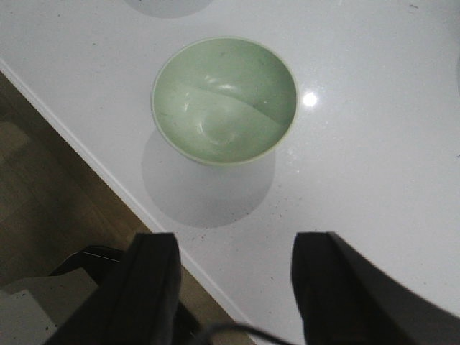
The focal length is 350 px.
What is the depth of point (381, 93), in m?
0.40
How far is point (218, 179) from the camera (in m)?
0.36
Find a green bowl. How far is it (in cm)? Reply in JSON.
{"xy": [224, 95], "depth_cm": 36.7}
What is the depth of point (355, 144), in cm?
37.3
